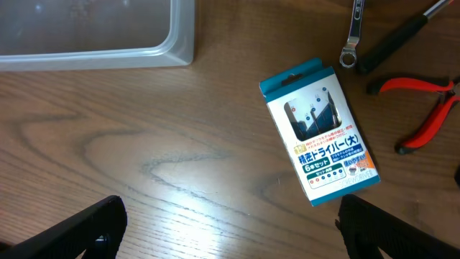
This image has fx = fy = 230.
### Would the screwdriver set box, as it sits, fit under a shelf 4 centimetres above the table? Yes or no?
Yes

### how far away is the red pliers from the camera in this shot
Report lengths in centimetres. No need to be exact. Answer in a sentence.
I'd estimate 24 centimetres.

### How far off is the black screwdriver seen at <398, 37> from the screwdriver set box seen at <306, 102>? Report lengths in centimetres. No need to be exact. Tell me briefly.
Straight line: 12 centimetres.

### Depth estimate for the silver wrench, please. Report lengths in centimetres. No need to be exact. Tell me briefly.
Depth: 26 centimetres.

